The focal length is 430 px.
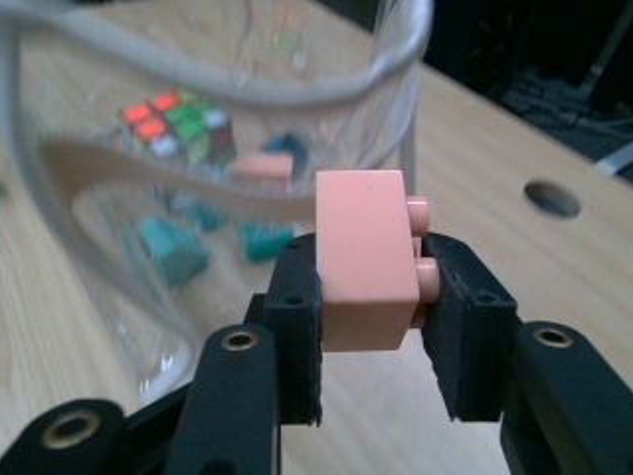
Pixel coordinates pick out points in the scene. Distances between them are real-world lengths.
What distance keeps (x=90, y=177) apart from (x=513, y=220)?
313mm

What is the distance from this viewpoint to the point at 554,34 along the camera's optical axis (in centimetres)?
189.2

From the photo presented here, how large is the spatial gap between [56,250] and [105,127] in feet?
0.47

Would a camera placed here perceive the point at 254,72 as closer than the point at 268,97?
No

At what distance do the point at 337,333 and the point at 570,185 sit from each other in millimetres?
371

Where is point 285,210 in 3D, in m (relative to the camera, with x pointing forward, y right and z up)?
(0.117, -0.008, 0.007)

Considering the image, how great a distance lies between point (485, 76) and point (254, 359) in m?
1.96

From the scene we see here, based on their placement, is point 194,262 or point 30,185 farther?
point 194,262

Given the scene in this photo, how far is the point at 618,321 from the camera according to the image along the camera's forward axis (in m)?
0.28

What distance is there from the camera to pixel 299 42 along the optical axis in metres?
0.53

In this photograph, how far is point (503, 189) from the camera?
36.7 cm

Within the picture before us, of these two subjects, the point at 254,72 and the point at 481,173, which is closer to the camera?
the point at 481,173

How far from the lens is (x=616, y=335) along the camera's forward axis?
0.27 metres

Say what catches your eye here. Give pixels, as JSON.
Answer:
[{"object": "pink brick", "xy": [364, 260]}]

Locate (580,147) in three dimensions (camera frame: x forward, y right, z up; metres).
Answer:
(1.622, 1.029, 0.351)

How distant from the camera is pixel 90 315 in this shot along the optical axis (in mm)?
255

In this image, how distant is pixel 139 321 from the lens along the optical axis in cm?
25.5

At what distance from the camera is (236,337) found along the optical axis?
0.07 metres
